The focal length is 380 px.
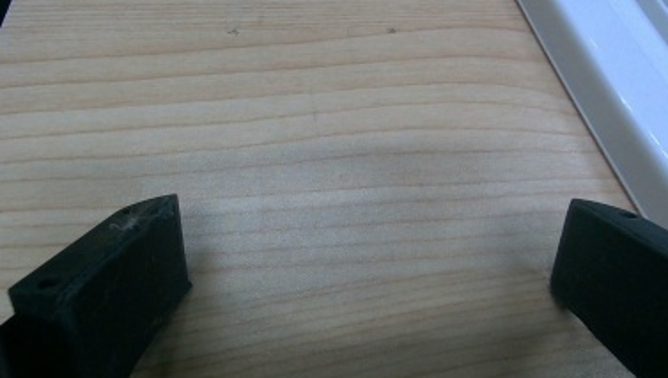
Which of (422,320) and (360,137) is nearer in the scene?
(422,320)

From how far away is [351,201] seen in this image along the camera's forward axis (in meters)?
0.105

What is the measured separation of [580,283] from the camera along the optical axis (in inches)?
3.04

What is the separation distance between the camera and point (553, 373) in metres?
0.086

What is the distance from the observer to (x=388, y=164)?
0.110 meters

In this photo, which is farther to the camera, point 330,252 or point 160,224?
point 330,252

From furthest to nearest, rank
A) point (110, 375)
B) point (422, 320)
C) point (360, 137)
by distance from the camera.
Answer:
point (360, 137) → point (422, 320) → point (110, 375)

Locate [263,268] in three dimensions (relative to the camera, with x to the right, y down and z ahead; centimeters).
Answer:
(-1.8, 2.0, 9.6)

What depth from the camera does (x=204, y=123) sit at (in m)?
0.116

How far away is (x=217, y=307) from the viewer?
0.092 m

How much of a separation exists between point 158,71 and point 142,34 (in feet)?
0.062

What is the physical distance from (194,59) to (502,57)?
0.336 ft

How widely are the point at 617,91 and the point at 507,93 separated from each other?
29 mm

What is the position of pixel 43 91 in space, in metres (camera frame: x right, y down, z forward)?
(-0.092, -0.031, 0.120)

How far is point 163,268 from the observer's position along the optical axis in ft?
0.247

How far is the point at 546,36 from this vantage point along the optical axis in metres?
0.130

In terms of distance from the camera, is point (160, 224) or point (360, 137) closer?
point (160, 224)

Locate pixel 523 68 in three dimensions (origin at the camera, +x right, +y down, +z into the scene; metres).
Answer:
(0.062, -0.040, 0.127)

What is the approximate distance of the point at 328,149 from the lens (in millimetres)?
112

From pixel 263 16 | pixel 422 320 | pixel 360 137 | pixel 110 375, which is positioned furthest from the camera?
pixel 263 16

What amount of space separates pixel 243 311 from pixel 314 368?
2.1 centimetres

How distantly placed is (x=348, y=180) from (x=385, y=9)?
0.070 m
